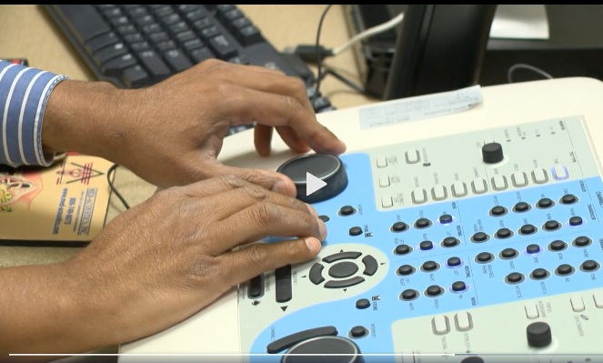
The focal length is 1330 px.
> Guess how far the computer keyboard at 168,43 is from the lens. I need it in cm.
About 123 cm.
> How far is point 314,304 from the computer keyboard at 168,43 in cm?
Close to 41 cm.
> Who's closer to the camera, point 74,41 or point 314,304?
point 314,304
> Does point 185,176 sit beyond the 210 cm mark from the camera?
No
> From this vantage point, how far off is point 567,294 in cm?
87 cm, roughly.
> How far apart, point to point, are point 567,294 and point 74,41 in cm?
Looks like 60 cm.
